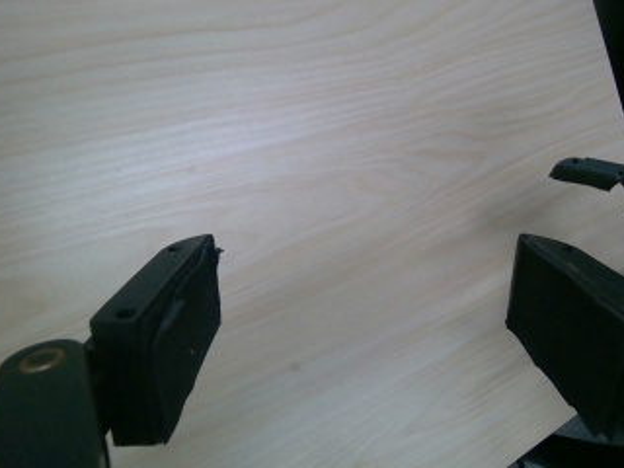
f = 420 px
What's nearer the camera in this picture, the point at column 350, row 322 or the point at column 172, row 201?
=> the point at column 172, row 201
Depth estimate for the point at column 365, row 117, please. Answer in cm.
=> 30.2 cm
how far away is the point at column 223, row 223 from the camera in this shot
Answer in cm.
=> 26.1 cm
